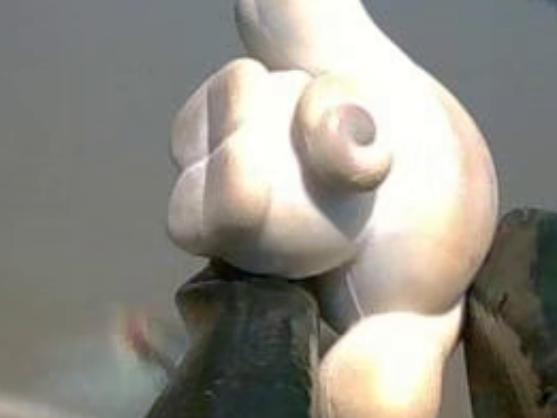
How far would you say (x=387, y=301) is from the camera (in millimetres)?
88

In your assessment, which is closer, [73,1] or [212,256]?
[212,256]

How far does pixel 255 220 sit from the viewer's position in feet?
0.267

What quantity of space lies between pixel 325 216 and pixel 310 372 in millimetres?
15

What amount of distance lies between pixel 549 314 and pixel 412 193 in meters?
0.018

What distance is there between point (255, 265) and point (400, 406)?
0.020 m

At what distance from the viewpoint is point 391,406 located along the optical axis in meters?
0.084

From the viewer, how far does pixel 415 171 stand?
0.288ft

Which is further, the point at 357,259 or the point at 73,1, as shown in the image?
the point at 73,1

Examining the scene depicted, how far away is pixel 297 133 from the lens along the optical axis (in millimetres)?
83

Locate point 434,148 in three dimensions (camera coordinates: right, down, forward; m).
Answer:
(0.016, -0.006, 0.089)

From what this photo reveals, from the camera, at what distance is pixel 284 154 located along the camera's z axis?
0.274 ft

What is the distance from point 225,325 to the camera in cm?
8.1

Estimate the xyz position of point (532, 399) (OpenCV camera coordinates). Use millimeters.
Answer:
(21, 16, 72)

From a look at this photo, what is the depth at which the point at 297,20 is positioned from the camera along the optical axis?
96mm
